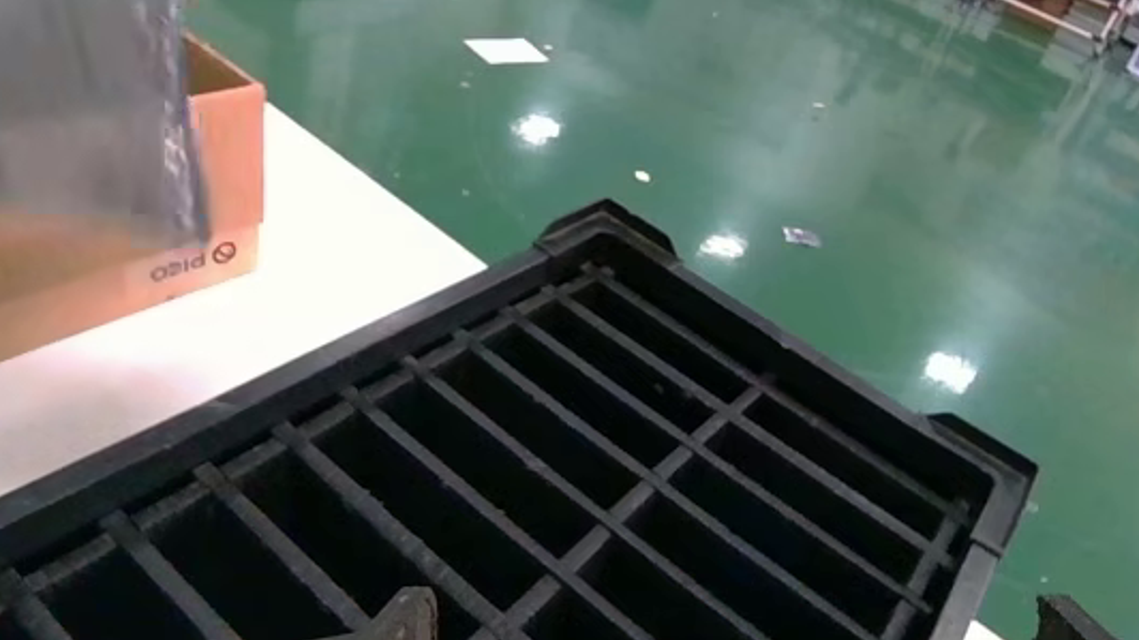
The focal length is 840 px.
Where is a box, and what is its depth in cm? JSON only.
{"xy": [219, 153], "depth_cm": 58.1}
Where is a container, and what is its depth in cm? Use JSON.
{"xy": [639, 444], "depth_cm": 48.2}
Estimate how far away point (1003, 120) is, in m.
3.902
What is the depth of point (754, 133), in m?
2.960
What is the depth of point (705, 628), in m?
0.393
